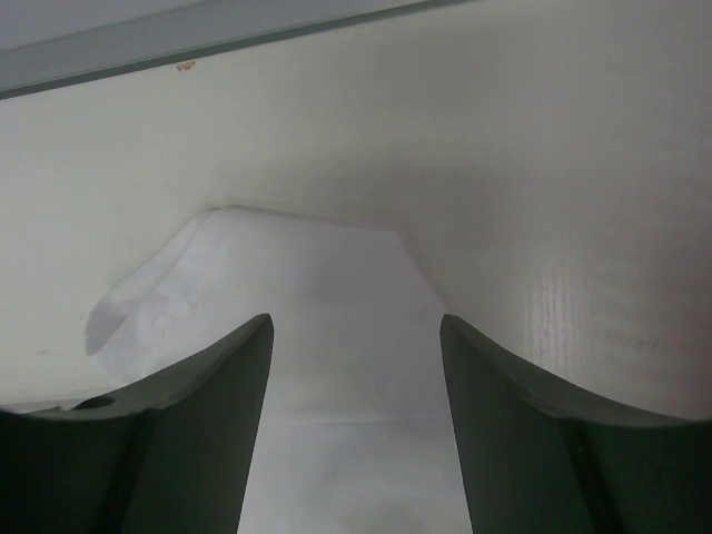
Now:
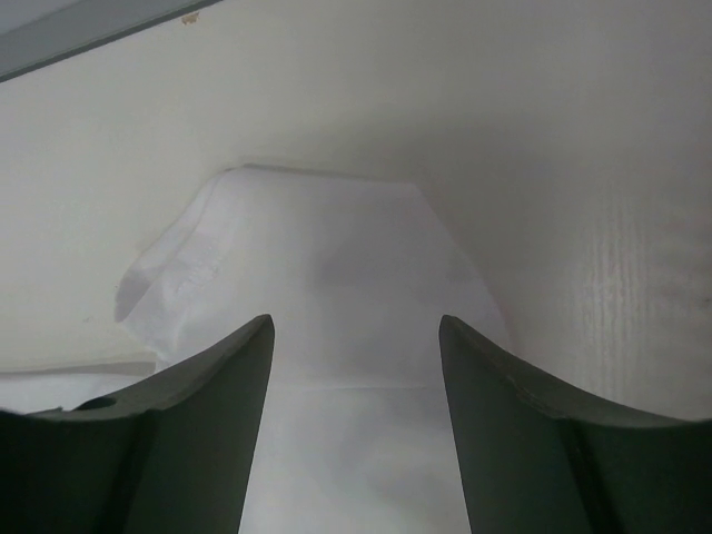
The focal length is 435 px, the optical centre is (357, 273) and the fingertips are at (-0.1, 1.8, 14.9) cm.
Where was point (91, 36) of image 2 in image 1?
[84, 67]
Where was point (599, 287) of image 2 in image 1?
[553, 329]
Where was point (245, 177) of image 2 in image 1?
[231, 216]
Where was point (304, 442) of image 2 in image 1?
[279, 476]
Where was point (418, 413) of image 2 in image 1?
[391, 446]
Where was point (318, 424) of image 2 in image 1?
[294, 458]
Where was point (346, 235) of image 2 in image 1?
[327, 275]
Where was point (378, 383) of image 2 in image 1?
[353, 417]
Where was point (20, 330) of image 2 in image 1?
out of view
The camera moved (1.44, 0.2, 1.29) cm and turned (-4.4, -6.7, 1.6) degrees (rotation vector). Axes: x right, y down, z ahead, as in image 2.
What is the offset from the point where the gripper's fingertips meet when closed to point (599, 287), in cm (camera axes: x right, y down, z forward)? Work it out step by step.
Same point in image 1: (553, 329)
Lens distortion: small
With the camera's turn undone = (553, 329) rotated by (4.4, 6.7, -1.6) degrees = (617, 291)
Parallax in x = 617 - 599 = 18 px
Pixels from centre = 617 - 357 = 260 px
Depth = (focal length × move right - pixels from centre × move ahead) / parallax = (435 × 1.44 - 260 × 1.29) / 18 = (626.4 - 335.4) / 18 = 291 / 18 = 16.2 cm
Right of the camera = (x - centre x) × depth / focal length = (599 - 357) × 16.2 / 435 = 9.0 cm
Down from the camera = (y - centre y) × depth / focal length = (287 - 273) × 16.2 / 435 = 0.5 cm
From the fingertips = (right, down, depth) - fingertips = (9.0, 0.5, 16.2) - (-0.1, 1.8, 14.9) = (9.1, -1.3, 1.3) cm
Would closing now pinch that exact spot? no
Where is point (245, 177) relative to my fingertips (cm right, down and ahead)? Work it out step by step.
Same point in image 1: (231, 216)
Lens distortion: small
With the camera's turn undone = (231, 216) rotated by (4.4, 6.7, -1.6) degrees = (281, 186)
Parallax in x = 281 - 245 = 36 px
Pixels from centre = 281 - 357 = -76 px
Depth = (focal length × move right - pixels from centre × move ahead) / parallax = (435 × 1.44 - (-76) × 1.29) / 36 = (626.4 - (-98.04)) / 36 = 724.44 / 36 = 20.1 cm
Right of the camera = (x - centre x) × depth / focal length = (245 - 357) × 20.1 / 435 = -5.2 cm
Down from the camera = (y - centre y) × depth / focal length = (177 - 273) × 20.1 / 435 = -4.4 cm
From the fingertips = (right, down, depth) - fingertips = (-5.2, -4.4, 20.1) - (-0.1, 1.8, 14.9) = (-5.1, -6.2, 5.2) cm
Would closing now pinch that exact spot? no
